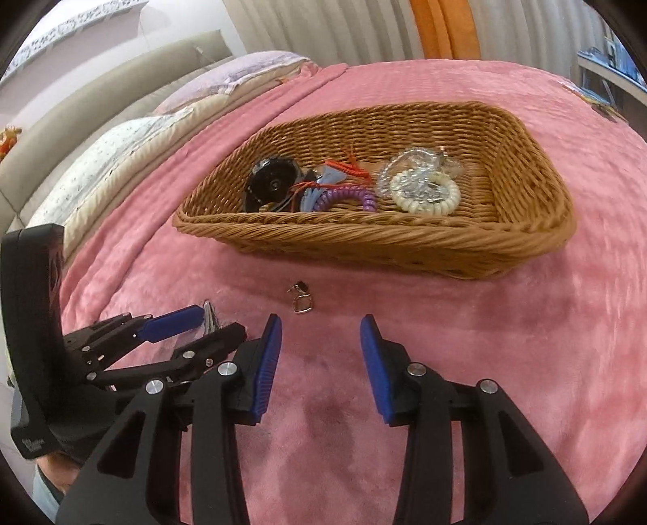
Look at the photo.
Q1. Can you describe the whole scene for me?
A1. A woven basket holding hair ties and other small items sits on a pink, plush bed cover. Black grippers with blue pads reach in from the bottom and left, and a small metal object lies on the cover in front of the basket. Pillows and a padded headboard are behind, on the left.

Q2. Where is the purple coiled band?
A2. In the wicker basket

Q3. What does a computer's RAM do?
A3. Holds data temporarily while programs run

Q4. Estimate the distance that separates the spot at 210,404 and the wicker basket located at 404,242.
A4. The Euclidean distance from the spot at 210,404 to the wicker basket located at 404,242 measures 91 mm.

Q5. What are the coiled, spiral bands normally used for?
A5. Tying back hair

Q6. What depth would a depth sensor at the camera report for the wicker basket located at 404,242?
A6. The range from the camera to the wicker basket located at 404,242 is 98 mm.

